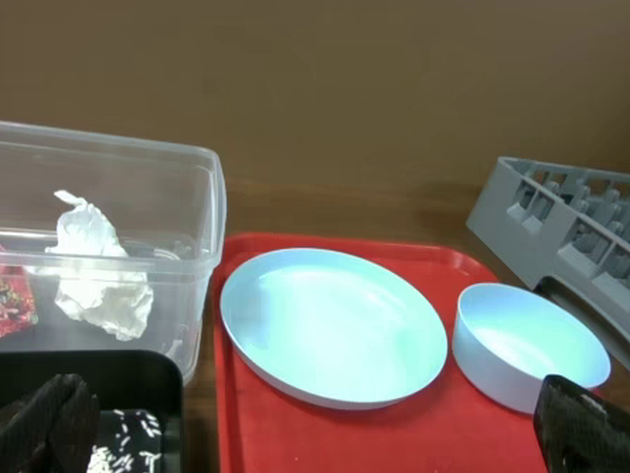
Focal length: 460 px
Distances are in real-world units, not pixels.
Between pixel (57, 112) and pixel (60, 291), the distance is 37.1 centimeters.
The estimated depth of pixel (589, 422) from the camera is 7.6 centimeters.
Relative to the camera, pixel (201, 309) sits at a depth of 29.1 centimeters.
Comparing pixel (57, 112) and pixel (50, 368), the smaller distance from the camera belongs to pixel (50, 368).
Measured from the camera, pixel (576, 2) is 59.3 centimeters away.
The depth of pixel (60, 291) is 25.4 centimeters.
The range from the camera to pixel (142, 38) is 51.6 centimeters.
